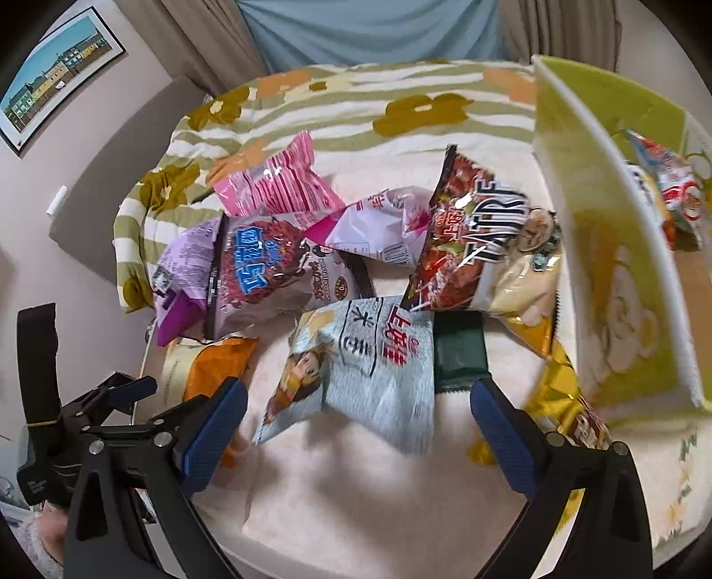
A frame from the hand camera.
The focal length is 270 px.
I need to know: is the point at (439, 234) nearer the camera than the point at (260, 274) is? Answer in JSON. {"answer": true}
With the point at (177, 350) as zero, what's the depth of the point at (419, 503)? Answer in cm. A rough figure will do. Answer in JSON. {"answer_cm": -7}
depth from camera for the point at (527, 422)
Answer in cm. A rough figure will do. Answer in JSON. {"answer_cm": 7}
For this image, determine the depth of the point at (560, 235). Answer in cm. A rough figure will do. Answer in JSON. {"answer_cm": 13}
